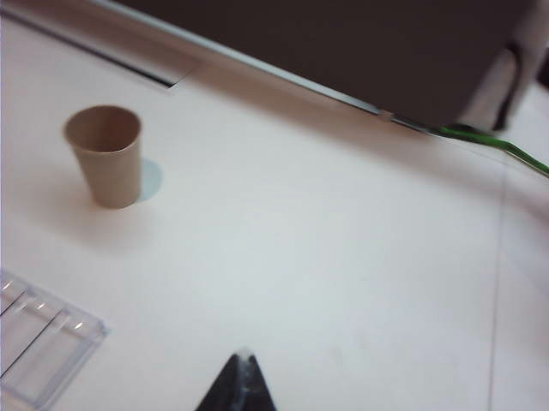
Depth to the spot at (360, 244), please.
Around 45.9 cm
Out of the spot at (83, 83) and the cup at pixel (105, 154), which is closer in?
The cup at pixel (105, 154)
Tell me which of the spot at (256, 268) and the spot at (407, 158) is more distant from the lens.
The spot at (407, 158)
